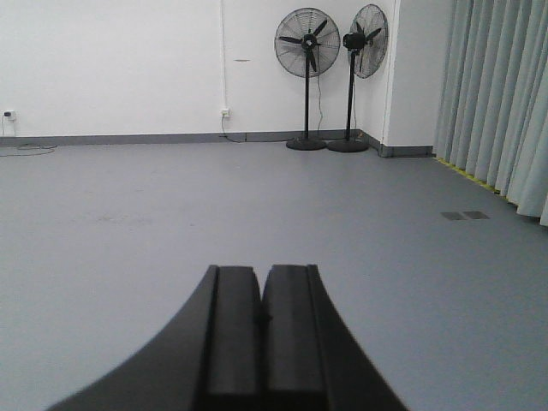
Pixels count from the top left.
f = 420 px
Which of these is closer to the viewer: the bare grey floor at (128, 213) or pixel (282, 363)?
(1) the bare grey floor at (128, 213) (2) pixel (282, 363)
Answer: 2
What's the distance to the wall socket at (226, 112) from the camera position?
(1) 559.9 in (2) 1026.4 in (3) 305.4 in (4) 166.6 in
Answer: 4
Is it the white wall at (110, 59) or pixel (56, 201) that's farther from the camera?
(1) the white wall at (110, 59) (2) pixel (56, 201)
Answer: 1
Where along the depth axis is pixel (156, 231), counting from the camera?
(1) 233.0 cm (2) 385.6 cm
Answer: 1
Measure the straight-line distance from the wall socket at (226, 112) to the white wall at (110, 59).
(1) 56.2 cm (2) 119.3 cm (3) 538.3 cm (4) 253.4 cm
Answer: 2
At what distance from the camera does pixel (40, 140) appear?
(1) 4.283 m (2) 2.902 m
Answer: 1
